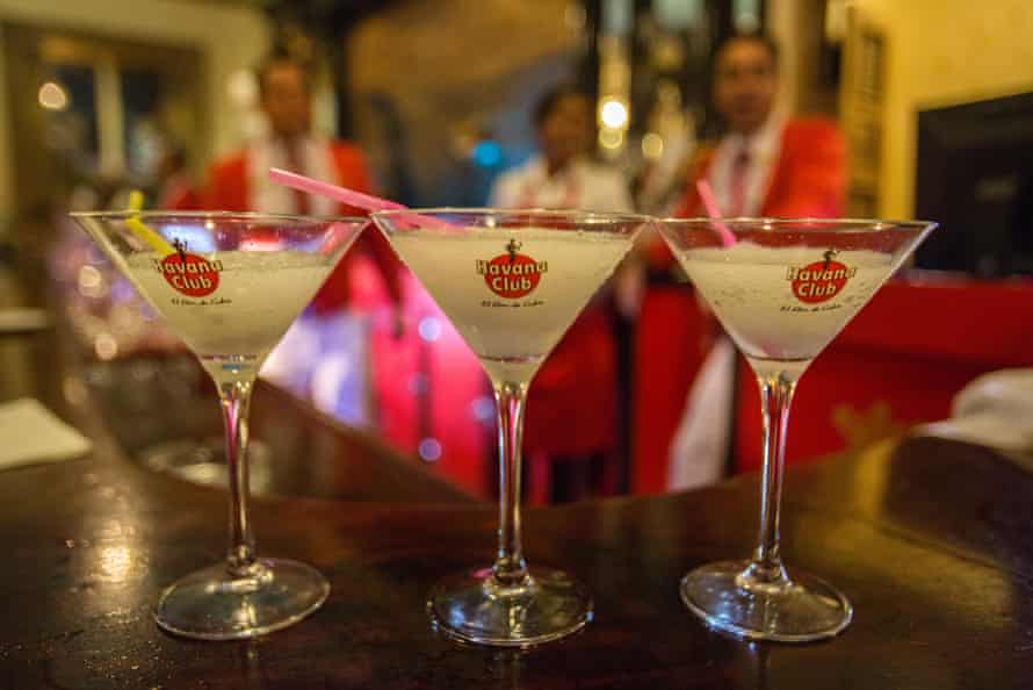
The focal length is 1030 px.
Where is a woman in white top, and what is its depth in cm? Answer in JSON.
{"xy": [591, 338], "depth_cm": 263.7}
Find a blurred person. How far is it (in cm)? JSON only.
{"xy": [750, 187], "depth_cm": 236.4}
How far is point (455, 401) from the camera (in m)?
3.303
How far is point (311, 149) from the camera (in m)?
2.733
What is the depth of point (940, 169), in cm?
191.9
